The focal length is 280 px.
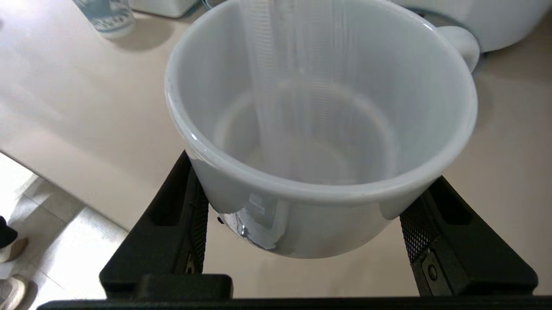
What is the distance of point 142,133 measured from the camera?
304 millimetres

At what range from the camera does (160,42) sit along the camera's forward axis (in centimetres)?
39.8

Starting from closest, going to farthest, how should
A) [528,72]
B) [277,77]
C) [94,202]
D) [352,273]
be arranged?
[277,77] → [352,273] → [94,202] → [528,72]

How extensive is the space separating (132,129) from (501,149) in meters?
0.368

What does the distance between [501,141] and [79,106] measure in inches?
17.96

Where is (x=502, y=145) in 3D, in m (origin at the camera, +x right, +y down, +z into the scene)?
(0.205, -0.008, 0.256)

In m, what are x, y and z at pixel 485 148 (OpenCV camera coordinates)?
(0.190, -0.005, 0.256)

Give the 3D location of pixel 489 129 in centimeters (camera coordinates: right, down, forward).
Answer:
(20.1, -2.3, 26.6)

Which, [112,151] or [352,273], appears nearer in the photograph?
[352,273]

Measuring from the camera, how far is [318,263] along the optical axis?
0.213 metres

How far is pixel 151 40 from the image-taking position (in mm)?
403

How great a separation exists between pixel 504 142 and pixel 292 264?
0.223m

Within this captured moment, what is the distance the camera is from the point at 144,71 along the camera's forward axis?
36.6cm

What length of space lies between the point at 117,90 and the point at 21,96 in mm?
129

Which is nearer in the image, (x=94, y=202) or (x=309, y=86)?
(x=309, y=86)

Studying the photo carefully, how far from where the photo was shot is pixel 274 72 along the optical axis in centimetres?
12.3

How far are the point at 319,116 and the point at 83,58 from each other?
0.406 m

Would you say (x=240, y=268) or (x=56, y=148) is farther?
(x=56, y=148)

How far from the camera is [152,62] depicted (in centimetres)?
37.6

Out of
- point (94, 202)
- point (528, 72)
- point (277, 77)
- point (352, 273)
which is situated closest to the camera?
point (277, 77)

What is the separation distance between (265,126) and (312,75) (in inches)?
1.27

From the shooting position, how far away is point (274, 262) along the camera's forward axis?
217 mm

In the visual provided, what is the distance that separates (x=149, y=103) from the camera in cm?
33.0
